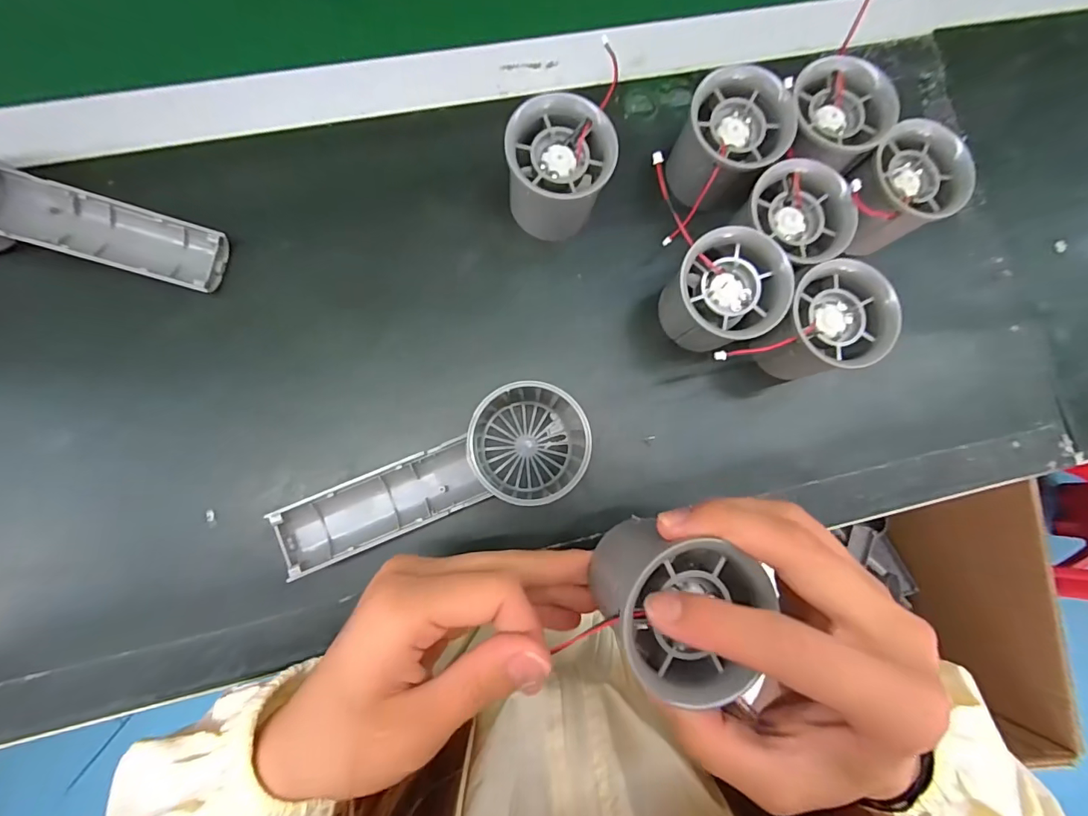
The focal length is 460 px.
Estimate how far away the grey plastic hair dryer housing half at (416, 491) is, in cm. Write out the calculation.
Edge pixels: (275, 532), (589, 421)
Actual span ≈ 17.1 cm
Apparent span = sqrt((589 - 275)^2 + (532 - 421)^2) = 333 px
Depth = focal length * actual span / apparent span = 460 * 17.1 / 333 = 23.6 cm
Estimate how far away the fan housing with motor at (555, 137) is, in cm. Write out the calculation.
Edge pixels: (605, 36), (543, 240)
Actual span ≈ 11.9 cm
Apparent span = sqrt((605 - 543)^2 + (240 - 36)^2) = 213 px
Depth = focal length * actual span / apparent span = 460 * 11.9 / 213 = 25.7 cm
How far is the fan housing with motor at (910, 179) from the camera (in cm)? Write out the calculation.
Edge pixels: (956, 134), (847, 254)
Actual span ≈ 9.6 cm
Apparent span = sqrt((956 - 847)^2 + (254 - 134)^2) = 162 px
Depth = focal length * actual span / apparent span = 460 * 9.6 / 162 = 27.3 cm
